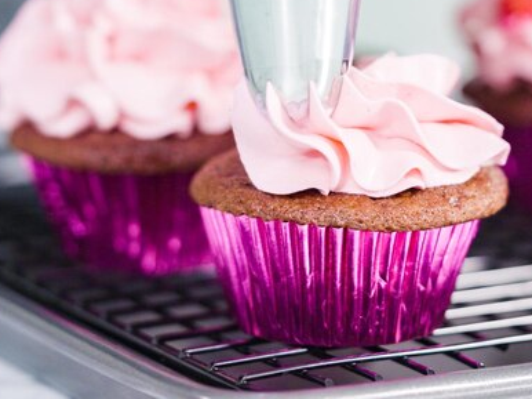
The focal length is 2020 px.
Q1. From the camera, how far is the brown cake crumb seen at [350, 209] (cm)? Return JSON.
A1. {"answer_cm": 43.7}

Q2. Figure out the length of the brown cake crumb seen at [350, 209]. Answer in cm. Return JSON.
A2. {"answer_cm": 6.8}

Q3. For my depth test, please say which of the cupcake seen at [123, 104] and the purple foil cupcake liner seen at [336, 278] is the farther object. Return JSON.
A3. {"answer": "cupcake"}

